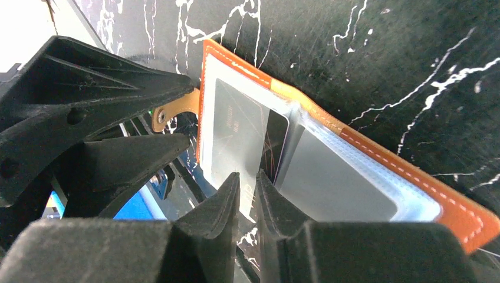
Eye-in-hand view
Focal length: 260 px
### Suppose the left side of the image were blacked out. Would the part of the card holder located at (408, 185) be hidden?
no

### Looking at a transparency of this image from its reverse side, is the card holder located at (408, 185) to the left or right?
left

